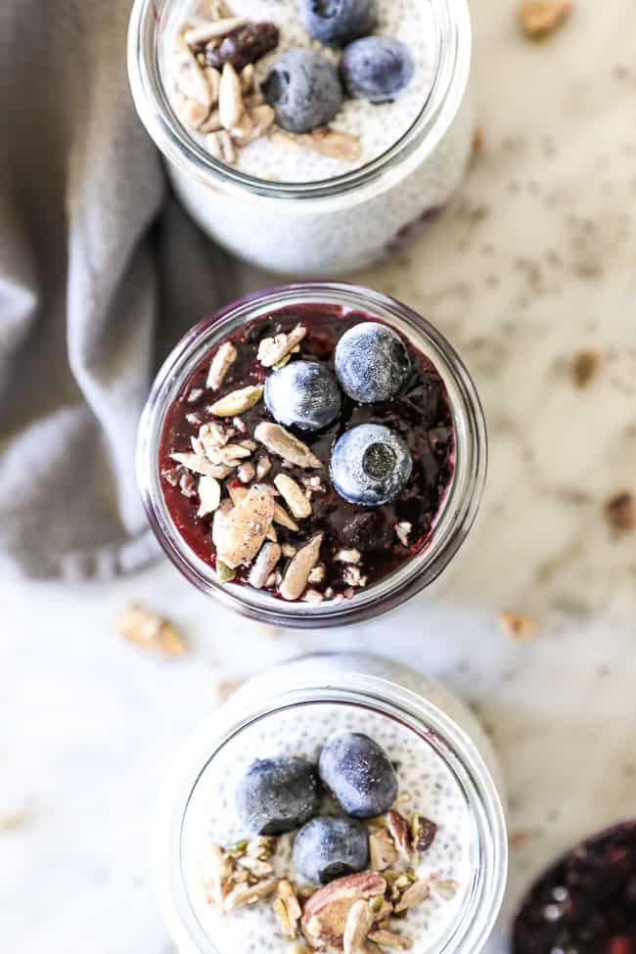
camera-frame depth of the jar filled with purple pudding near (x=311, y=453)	0.333 m
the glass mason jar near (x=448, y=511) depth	0.340 m
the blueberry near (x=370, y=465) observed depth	0.320 m
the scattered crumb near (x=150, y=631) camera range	0.396 m
